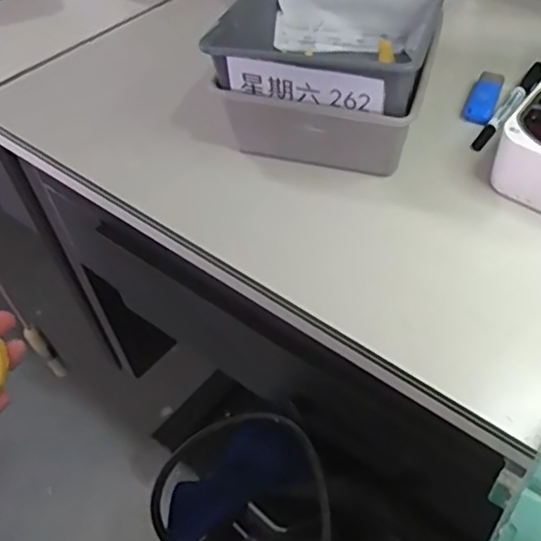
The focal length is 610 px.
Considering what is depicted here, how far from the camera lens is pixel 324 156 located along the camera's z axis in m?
0.47

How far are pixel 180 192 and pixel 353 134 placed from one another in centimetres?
15.1

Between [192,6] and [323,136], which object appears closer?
[323,136]

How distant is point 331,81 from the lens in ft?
1.37

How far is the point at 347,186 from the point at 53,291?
1.08m

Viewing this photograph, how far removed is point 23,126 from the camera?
0.62m

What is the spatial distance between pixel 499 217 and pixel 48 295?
117.5 cm

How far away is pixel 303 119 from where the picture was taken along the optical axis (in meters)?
0.44

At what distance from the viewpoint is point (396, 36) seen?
53.3 cm

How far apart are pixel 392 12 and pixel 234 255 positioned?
0.25 metres

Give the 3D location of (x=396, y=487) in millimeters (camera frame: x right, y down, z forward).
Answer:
(107, 176, 494)

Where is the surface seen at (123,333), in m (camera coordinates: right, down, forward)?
(-0.181, 0.079, 0.832)

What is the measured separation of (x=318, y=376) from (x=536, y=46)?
0.38 metres

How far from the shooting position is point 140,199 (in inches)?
20.10

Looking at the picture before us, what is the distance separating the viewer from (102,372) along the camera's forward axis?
1.32m

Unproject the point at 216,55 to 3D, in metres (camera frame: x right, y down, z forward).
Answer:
(-0.033, -0.148, 0.425)

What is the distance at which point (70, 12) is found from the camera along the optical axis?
63.4cm

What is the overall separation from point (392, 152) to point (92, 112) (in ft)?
1.17

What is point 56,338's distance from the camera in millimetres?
1429
